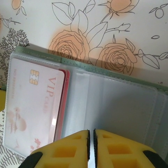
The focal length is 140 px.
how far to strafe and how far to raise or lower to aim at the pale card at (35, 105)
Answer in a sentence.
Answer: In the plane perpendicular to the gripper's axis, the tool must move to align with the pale card at (35, 105) by 4.6 cm left and 0.8 cm up.
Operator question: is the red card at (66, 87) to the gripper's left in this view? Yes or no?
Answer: Yes
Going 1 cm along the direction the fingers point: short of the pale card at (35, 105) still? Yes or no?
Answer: Yes
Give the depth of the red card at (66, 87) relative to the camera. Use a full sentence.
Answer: The distance from the camera to the red card at (66, 87) comes out to 10.2 cm.
